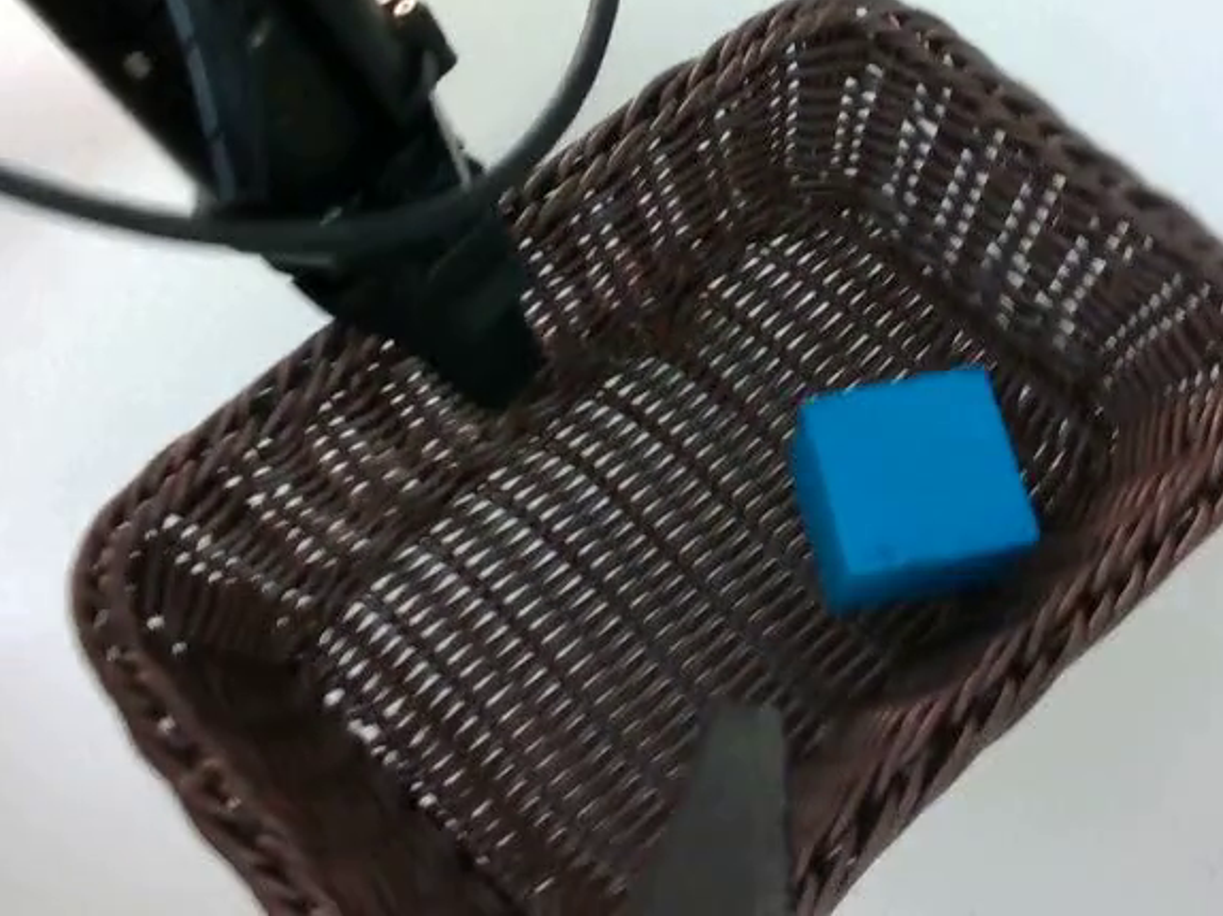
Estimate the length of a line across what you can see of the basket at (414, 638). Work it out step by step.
Real size ≈ 33.7 cm
Edges: (243, 875), (1140, 185)
Size in the image = √((1140 - 243)² + (875 - 185)²) = 1132 px
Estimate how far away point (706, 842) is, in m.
0.090
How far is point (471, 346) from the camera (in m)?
0.349
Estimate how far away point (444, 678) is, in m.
0.451
